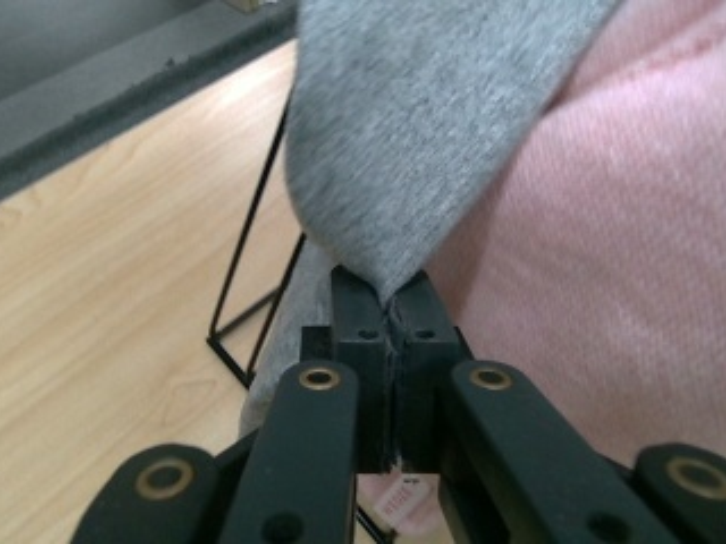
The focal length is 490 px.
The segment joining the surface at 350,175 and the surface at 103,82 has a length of 142.8 cm.
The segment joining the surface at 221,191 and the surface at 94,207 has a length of 7.9 cm.
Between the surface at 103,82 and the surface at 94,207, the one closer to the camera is the surface at 94,207.
